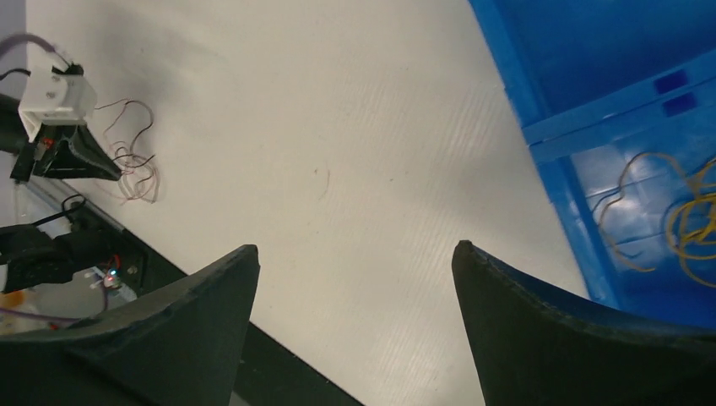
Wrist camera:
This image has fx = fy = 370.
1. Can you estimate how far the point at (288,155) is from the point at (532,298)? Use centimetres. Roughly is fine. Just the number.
35
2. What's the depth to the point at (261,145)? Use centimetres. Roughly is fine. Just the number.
42
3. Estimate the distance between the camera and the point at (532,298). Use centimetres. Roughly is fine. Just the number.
9
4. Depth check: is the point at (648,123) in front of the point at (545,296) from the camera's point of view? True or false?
false
